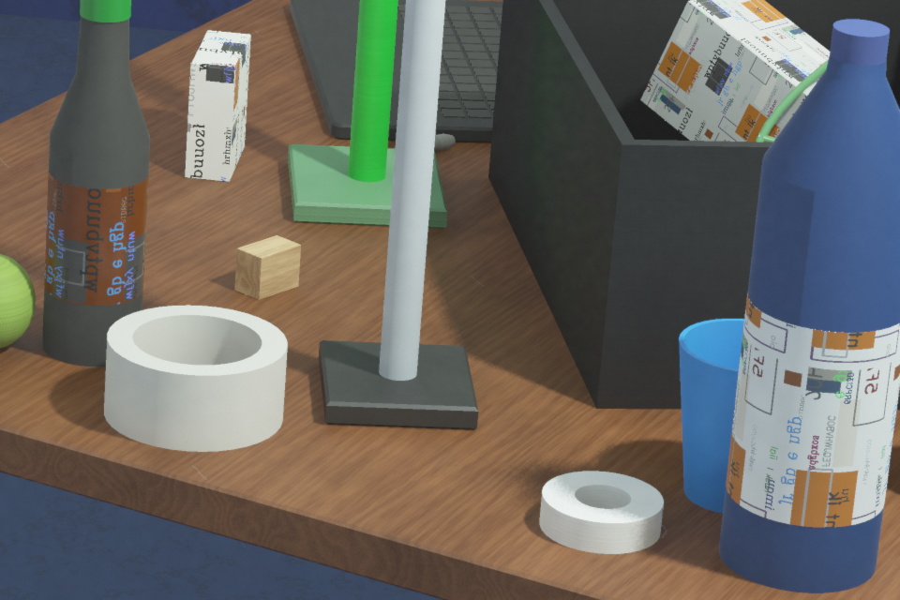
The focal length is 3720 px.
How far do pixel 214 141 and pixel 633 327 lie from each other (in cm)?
44.1

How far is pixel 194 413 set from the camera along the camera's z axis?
84.44 inches

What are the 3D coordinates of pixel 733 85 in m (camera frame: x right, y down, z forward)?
(0.187, -0.142, 2.460)

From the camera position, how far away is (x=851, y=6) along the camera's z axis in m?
2.60

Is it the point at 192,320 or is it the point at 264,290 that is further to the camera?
the point at 264,290

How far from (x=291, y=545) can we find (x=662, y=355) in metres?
0.28

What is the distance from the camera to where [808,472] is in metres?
2.01

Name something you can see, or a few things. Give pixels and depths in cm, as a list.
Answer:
- block (267, 267): 237.2 cm
- box (217, 106): 255.1 cm

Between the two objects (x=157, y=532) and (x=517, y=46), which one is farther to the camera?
(x=157, y=532)

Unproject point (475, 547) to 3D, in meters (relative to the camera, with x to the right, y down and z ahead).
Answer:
(0.014, 0.137, 2.064)

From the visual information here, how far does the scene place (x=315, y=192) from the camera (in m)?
2.52

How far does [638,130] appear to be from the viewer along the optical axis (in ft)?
8.57

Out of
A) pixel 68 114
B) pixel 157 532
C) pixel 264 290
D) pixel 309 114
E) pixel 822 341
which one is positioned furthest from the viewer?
pixel 157 532

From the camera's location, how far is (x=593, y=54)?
258.7 centimetres

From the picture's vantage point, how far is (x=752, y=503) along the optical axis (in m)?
2.04

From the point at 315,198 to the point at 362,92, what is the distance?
3.16 inches

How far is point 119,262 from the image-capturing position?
7.339ft

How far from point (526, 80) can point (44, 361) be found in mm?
416
